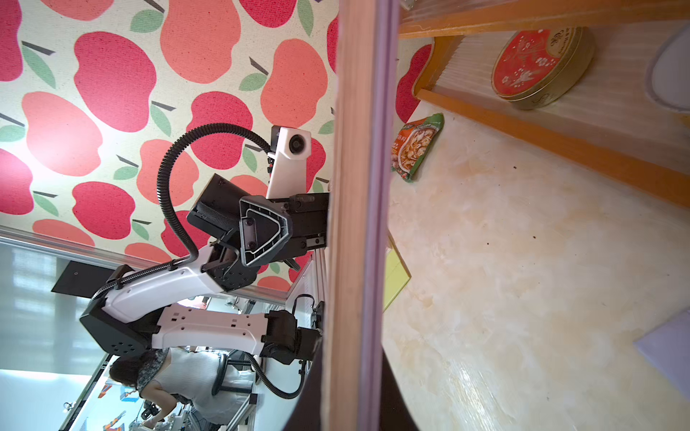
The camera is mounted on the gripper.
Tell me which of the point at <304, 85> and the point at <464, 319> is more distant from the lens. point at <304, 85>
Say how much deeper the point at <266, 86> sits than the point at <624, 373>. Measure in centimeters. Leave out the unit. 37.6
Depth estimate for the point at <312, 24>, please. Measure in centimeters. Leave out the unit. 51.7
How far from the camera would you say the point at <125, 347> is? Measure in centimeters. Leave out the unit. 36.6
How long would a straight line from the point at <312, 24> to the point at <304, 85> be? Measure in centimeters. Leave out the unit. 11.5
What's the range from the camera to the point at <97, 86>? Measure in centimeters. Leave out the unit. 50.6
